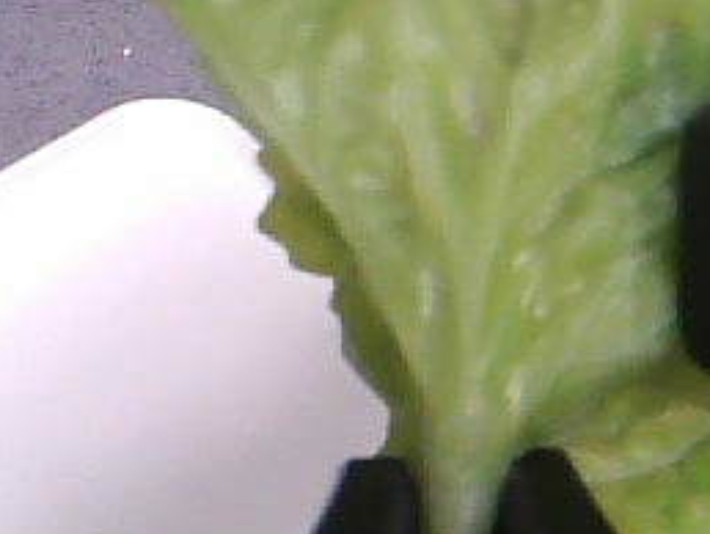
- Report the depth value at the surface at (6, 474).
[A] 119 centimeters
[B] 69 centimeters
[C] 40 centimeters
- C
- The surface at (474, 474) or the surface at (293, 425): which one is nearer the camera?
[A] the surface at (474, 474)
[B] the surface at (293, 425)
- A
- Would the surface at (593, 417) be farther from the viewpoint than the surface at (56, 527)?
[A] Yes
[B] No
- B
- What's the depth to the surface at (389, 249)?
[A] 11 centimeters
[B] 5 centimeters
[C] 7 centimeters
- A
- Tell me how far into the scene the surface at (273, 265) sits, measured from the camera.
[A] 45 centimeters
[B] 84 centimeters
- A
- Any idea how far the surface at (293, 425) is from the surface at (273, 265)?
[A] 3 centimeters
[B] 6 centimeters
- B
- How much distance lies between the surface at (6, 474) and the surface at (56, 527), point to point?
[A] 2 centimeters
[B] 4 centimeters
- A
